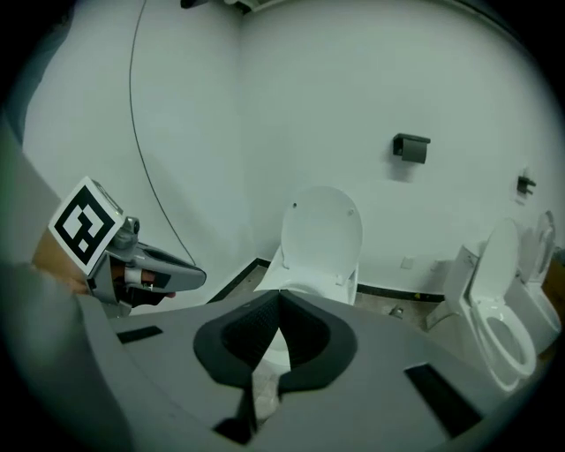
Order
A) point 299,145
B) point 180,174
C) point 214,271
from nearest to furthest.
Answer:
point 180,174, point 299,145, point 214,271

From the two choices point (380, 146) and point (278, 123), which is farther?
point (278, 123)

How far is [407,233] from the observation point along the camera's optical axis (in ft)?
2.064

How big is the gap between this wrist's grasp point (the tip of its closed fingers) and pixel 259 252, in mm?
1226

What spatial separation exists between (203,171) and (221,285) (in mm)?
847

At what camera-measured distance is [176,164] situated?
57.2 centimetres

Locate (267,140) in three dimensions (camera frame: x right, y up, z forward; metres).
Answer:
(-0.113, 0.595, 0.853)

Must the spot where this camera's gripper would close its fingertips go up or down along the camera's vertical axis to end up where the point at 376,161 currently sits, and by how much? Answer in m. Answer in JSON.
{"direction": "up", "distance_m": 0.397}

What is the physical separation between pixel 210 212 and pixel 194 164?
32.0 cm

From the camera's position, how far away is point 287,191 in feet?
3.024

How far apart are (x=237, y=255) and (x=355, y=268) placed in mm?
918

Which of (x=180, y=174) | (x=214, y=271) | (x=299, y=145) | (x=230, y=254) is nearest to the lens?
(x=180, y=174)

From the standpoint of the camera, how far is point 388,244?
70.8 centimetres

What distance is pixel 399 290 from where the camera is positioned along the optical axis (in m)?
0.745

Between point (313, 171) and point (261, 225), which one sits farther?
point (261, 225)

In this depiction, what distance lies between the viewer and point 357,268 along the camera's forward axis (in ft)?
1.663

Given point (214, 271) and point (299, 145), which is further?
point (214, 271)

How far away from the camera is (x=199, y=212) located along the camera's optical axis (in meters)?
0.753

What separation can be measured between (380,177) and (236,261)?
3.921 ft

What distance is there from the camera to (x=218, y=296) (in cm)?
91.2

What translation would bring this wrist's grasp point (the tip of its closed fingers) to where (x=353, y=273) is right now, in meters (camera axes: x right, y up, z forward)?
(0.306, -0.153, 0.403)

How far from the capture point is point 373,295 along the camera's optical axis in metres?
0.853

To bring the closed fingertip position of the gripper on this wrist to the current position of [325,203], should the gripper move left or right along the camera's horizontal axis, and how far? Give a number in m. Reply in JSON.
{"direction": "right", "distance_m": 0.182}

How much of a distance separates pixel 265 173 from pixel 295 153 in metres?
0.275

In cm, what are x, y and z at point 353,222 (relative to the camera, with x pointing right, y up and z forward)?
(27.5, 1.0, 48.4)

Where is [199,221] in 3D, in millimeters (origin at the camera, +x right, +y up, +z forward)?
(-525, 22, 765)

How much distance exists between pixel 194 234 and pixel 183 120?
681mm
